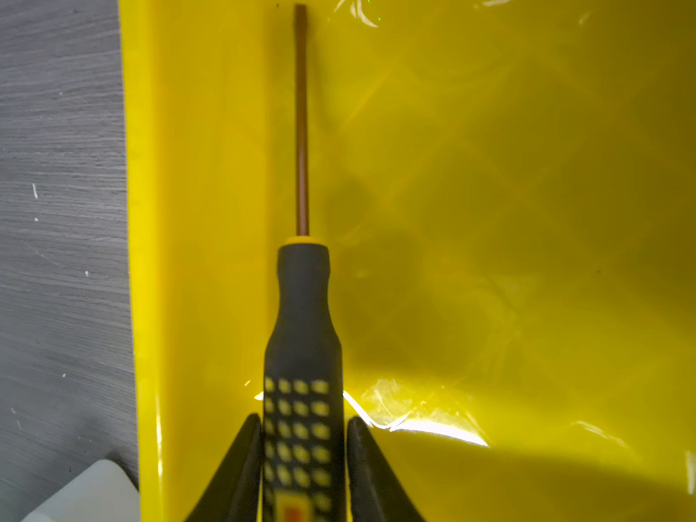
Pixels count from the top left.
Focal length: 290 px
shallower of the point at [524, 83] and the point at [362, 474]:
The point at [362, 474].
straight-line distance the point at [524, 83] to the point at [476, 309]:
7.8 centimetres.
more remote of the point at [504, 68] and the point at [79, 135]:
The point at [79, 135].
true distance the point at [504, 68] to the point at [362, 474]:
13.0 centimetres.
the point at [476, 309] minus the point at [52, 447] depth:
-6.8 centimetres.
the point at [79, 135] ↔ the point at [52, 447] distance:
21.2 centimetres.
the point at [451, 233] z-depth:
12.0 centimetres.
